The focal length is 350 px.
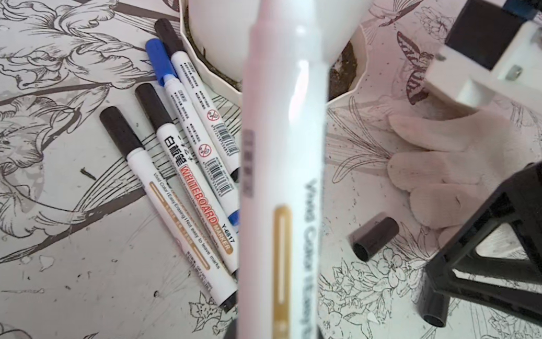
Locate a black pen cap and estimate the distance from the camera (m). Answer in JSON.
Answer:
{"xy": [436, 309], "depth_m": 0.225}

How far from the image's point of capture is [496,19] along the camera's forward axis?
0.162 meters

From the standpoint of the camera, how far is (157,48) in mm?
254

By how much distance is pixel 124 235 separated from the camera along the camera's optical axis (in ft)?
0.677

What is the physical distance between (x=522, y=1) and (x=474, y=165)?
0.511 feet

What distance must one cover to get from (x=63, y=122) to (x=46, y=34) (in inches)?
2.88

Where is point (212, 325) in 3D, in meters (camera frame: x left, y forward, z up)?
(0.032, 0.200, -0.078)

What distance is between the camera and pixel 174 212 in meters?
0.205

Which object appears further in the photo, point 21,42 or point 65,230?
point 21,42

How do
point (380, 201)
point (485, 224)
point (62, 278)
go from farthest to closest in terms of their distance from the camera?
point (380, 201) → point (62, 278) → point (485, 224)

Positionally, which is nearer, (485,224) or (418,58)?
(485,224)

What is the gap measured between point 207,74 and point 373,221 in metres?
0.155

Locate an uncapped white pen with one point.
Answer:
[282, 138]

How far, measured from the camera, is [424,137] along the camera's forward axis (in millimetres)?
298

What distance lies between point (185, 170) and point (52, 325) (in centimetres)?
9.8

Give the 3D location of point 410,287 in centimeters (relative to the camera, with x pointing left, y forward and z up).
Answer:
(-9.2, 24.0, -7.2)

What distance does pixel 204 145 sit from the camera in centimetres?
22.8

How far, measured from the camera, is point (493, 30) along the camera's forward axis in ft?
0.538

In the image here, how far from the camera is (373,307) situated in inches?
8.93
